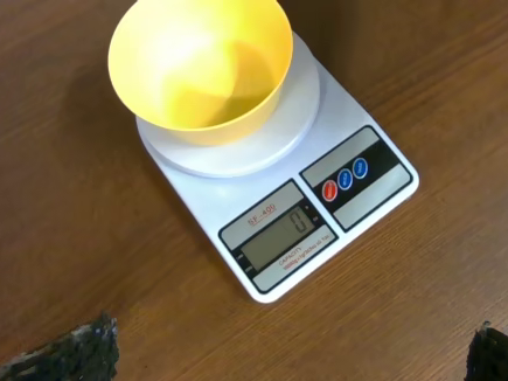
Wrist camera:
Question: What advance is still needed to bring the fingertips level with the scale seen at 287,222 in inches? Tell me briefly.
Answer: Still 6.8 inches.

Question: left/right distance from the fingertips to the scale seen at 287,222
[inches] Tell me briefly.
Answer: Roughly 0.3 inches left.

